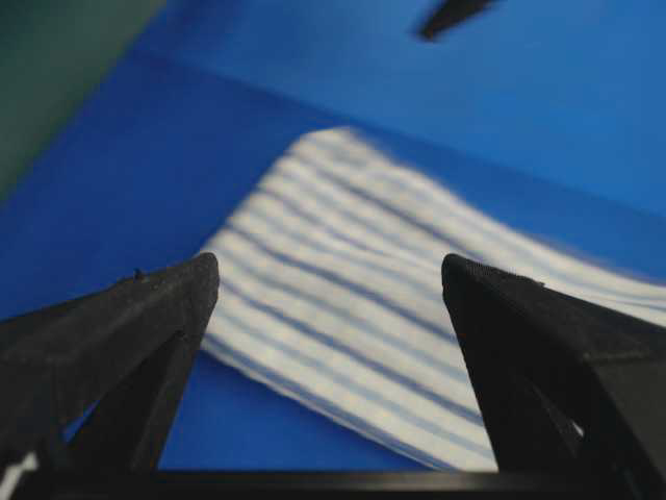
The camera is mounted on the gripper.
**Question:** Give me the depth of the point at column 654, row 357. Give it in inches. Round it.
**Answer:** 4

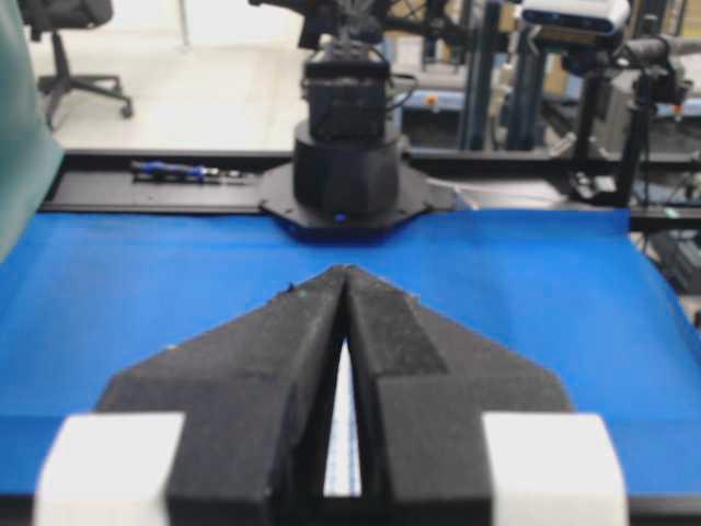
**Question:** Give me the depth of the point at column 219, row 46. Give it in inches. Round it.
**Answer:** 176

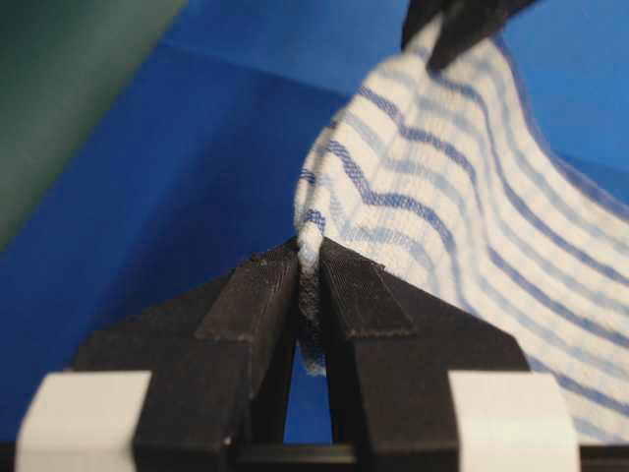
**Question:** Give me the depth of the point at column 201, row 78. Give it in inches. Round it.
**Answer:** 14

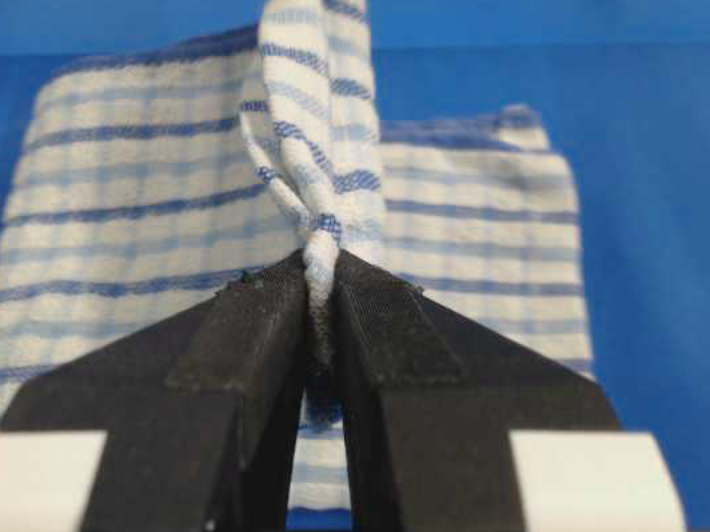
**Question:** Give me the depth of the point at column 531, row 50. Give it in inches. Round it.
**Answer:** 13

